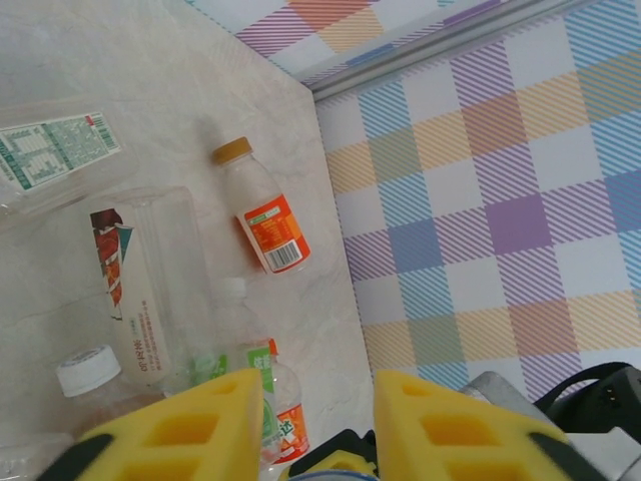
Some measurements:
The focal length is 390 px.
Input: In terms of depth, which comes first from the camera: the surface at 624,309 or the surface at 153,258?
Output: the surface at 153,258
Input: Tell me the distance between the camera and the surface at 511,279.
Output: 26.1 inches
Input: How far does the camera sit from the surface at 180,29?
Output: 16.8 inches
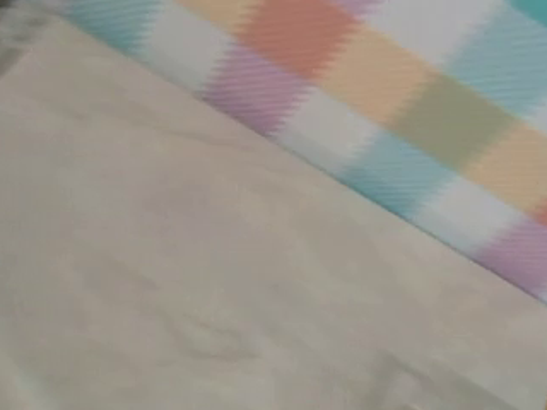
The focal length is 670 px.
Input: Tell me the distance between the camera and the surface at 441,303.
Output: 27.9 inches
Input: How far does the camera sit from the surface at 498,99?
Output: 24.9 inches
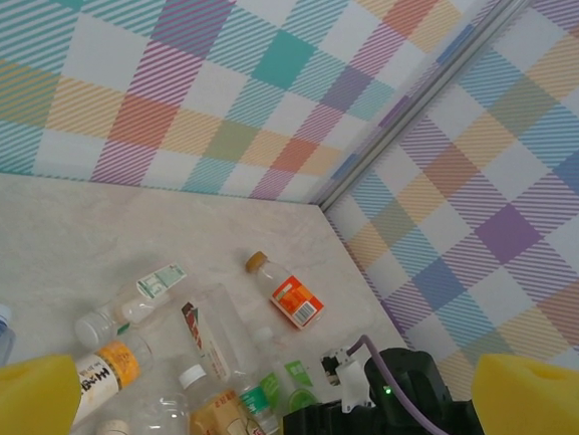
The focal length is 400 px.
Input: Tell me the distance between the camera and the surface at 290,351.
Output: 25.3 inches
Input: How far does the camera sit from the surface at 363,23?
Output: 26.3 inches
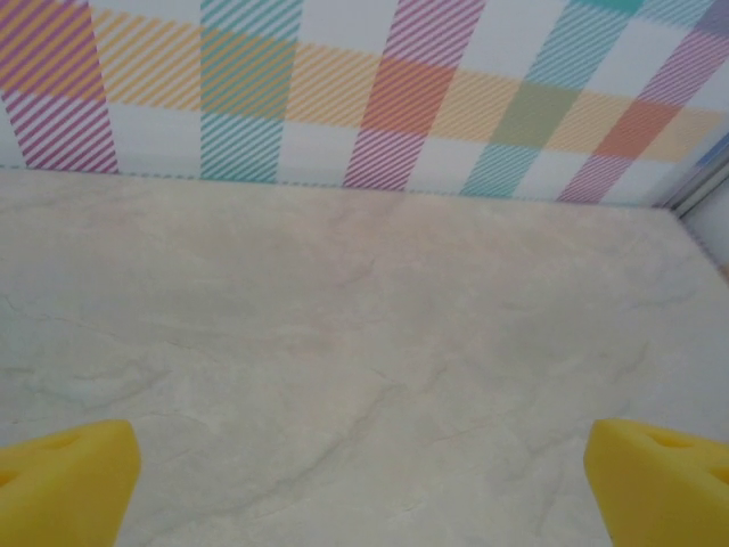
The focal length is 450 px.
Input: Tell me the distance between the camera and the surface at 60,447.
Output: 3.1 inches
Input: How far does the camera sit from the surface at 643,57?
Output: 20.5 inches
